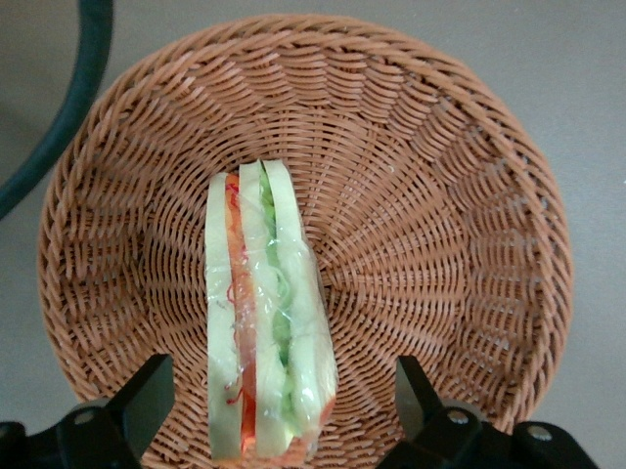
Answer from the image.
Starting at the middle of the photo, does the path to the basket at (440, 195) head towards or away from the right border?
towards
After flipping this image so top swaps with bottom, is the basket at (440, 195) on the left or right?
right
